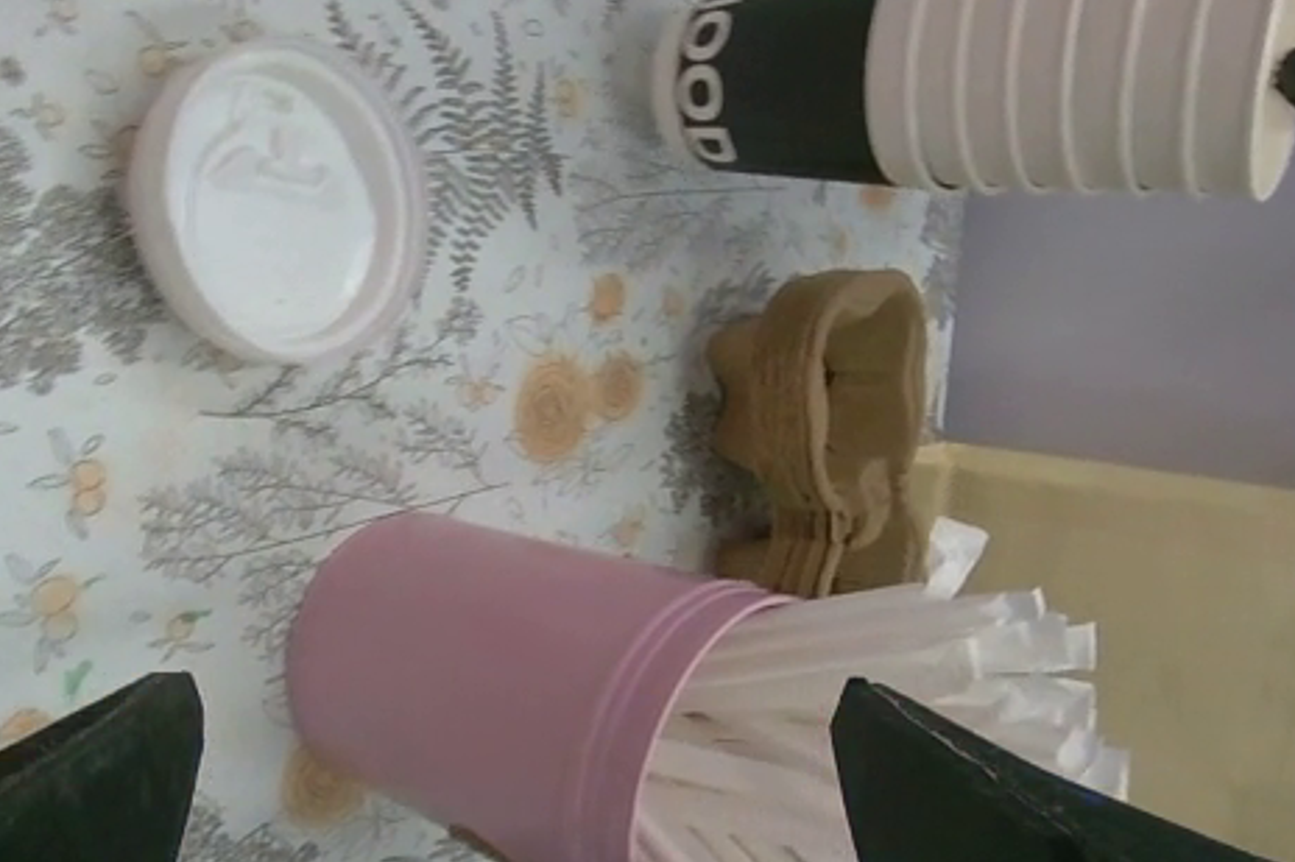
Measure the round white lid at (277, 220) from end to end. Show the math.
Physical size ≈ 9.0 cm
Edge pixels: (277, 40), (277, 361)
Size in the image = 361 − 40 = 321 px
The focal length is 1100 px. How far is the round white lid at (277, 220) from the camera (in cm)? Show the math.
Depth = focal length × physical size ÷ size in the image = 1100 × 9.0 ÷ 321 = 30.8 cm
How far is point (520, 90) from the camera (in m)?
0.409
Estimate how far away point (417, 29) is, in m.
0.372
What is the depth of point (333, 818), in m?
0.412
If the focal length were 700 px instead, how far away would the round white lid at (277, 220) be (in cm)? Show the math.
Depth = focal length × physical size ÷ size in the image = 700 × 9.0 ÷ 321 = 19.6 cm
